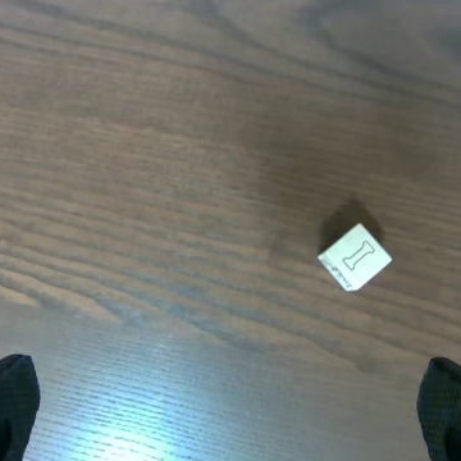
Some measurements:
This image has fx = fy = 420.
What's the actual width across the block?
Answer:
0.034 m
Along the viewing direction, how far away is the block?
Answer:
0.256 m
